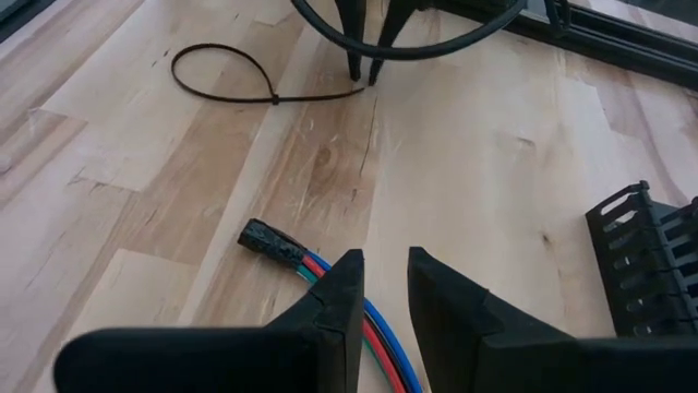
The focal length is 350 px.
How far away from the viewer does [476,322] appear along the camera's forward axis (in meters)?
0.062

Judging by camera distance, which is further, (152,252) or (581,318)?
(581,318)

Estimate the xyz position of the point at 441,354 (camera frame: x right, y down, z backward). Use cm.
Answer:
(1.9, 3.4, -7.6)

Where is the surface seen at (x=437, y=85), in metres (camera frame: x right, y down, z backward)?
(0.077, -0.102, -0.318)

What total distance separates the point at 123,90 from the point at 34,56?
0.211ft

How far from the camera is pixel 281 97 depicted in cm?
26.9

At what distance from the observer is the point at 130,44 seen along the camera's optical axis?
0.869 feet

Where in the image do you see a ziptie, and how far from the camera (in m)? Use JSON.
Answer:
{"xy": [224, 74], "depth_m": 0.269}

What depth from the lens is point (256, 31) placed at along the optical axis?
30.5 cm

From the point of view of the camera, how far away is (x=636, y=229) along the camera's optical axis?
0.228 m

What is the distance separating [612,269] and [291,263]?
0.699 feet

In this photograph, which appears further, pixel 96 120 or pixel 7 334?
pixel 96 120

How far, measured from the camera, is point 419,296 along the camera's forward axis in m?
0.091

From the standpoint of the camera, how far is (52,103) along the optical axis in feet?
0.731

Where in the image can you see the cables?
(370,317)

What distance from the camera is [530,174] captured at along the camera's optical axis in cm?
28.2

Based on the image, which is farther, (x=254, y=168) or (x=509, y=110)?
(x=509, y=110)

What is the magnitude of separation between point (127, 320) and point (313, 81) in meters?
0.208

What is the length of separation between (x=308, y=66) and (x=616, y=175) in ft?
0.926
